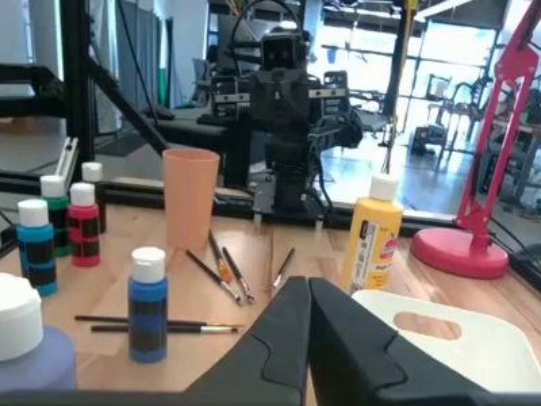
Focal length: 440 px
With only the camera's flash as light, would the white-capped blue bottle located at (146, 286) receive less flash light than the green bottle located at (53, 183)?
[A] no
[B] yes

[A] no

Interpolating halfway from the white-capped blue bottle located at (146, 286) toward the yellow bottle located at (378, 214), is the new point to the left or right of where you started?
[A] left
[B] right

[B] right

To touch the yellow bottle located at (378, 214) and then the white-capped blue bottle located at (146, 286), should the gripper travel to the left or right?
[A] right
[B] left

[B] left

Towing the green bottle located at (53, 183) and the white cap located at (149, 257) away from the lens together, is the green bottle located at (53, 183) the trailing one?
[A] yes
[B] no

[B] no

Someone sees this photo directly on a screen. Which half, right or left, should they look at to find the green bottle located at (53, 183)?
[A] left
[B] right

[A] left

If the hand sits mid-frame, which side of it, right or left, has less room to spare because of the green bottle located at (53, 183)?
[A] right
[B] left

[B] left

